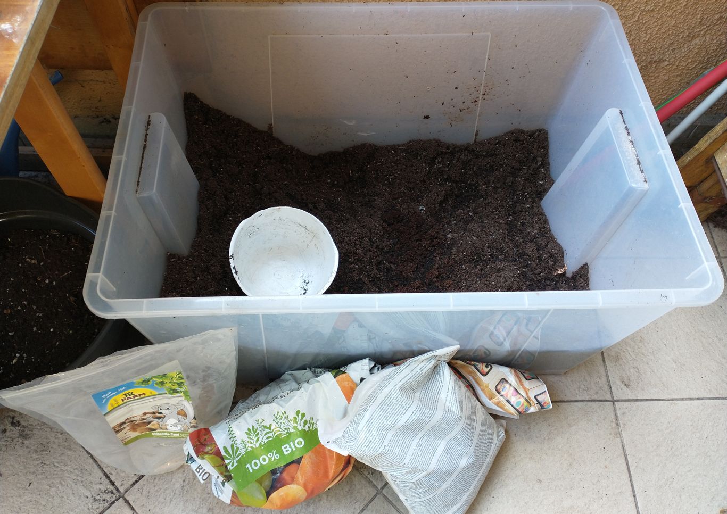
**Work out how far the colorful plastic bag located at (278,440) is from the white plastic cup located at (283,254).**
It comes to 0.319 m.

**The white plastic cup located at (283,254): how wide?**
0.148 m wide.

